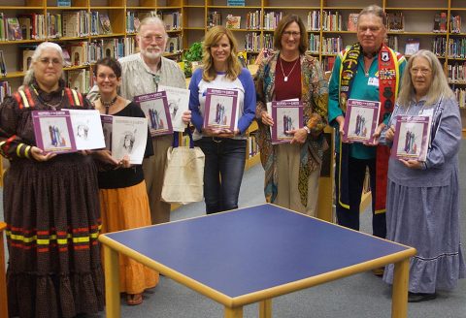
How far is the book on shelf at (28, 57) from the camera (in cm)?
753.9
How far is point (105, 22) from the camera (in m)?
8.887
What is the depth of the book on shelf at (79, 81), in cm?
818.0
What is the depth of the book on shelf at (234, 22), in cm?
1095.3
